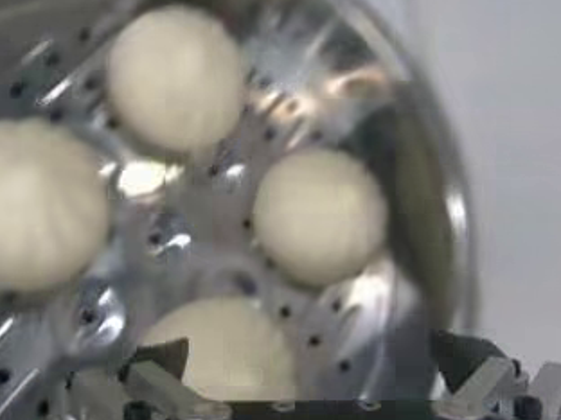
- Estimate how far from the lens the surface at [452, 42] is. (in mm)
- approximately 587 mm
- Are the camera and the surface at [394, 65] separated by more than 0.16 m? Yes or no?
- yes
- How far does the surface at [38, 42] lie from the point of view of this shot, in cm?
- approximately 31.5 cm
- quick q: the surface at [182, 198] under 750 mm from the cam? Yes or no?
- yes
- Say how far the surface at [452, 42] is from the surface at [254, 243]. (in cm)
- approximately 37.0 cm
